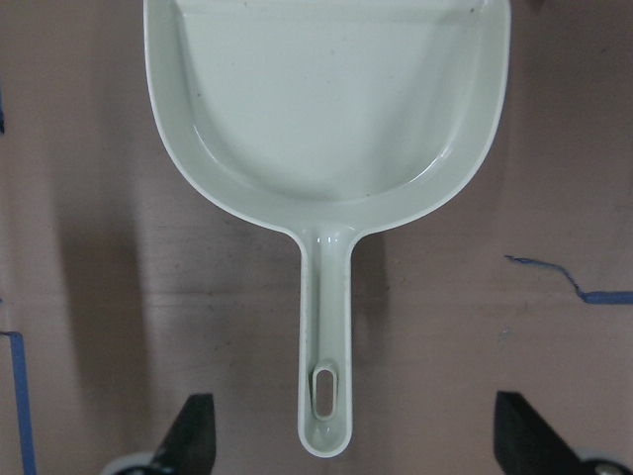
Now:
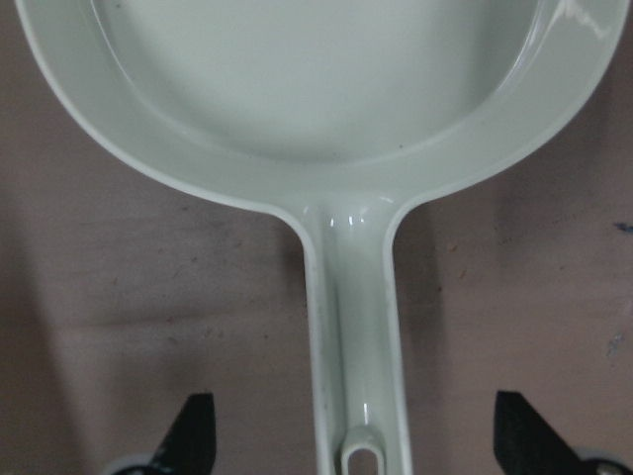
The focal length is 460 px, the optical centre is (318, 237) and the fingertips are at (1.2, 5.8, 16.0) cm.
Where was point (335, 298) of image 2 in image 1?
[317, 284]
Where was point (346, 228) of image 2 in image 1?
[326, 244]
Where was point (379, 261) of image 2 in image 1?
[343, 265]
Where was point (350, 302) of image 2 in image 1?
[325, 287]
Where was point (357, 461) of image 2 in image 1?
[322, 379]
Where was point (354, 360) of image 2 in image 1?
[325, 321]
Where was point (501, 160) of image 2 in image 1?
[426, 209]
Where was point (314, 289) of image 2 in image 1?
[305, 277]
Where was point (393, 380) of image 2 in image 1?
[345, 333]
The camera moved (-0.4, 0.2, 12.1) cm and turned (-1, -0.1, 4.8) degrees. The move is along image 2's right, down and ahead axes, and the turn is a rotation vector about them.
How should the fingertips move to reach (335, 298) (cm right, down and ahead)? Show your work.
Match in image 1: (317, 284)
Lens distortion: small, but there's too little parallax to triangulate reliably
Estimated depth ≈ 15.9 cm
Right of the camera = (x − centre x) × depth ÷ focal length = (335 − 318) × 15.9 ÷ 460 = 0.6 cm
Down from the camera = (y − centre y) × depth ÷ focal length = (298 − 237) × 15.9 ÷ 460 = 2.1 cm
From the fingertips = (right, down, depth) − fingertips = (0.6, 2.1, 15.9) − (1.2, 5.8, 16.0) = (-0.6, -3.7, -0.1) cm
Between the fingers? no
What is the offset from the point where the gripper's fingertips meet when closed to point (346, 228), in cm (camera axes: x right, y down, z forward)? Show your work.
Match in image 1: (326, 244)
Lens distortion: small
Without the rotation = (326, 244) rotated by (1, 0.1, -4.8) degrees = (327, 235)
Parallax in x = 327 − 346 = -19 px
Pixels from centre = 327 − 318 = 9 px
Depth = (focal length × move right − pixels from centre × move ahead) ÷ parallax = (460 × (-0.4) − 9 × 12.1) ÷ (-19) = (-184 − 108.9) ÷ (-19) = -292.9 ÷ (-19) = 15.4 cm
Right of the camera = (x − centre x) × depth ÷ focal length = (346 − 318) × 15.4 ÷ 460 = 0.9 cm
Down from the camera = (y − centre y) × depth ÷ focal length = (228 − 237) × 15.4 ÷ 460 = -0.3 cm
From the fingertips = (right, down, depth) − fingertips = (0.9, -0.3, 15.4) − (1.2, 5.8, 16.0) = (-0.3, -6.1, -0.6) cm
Between the fingers? no
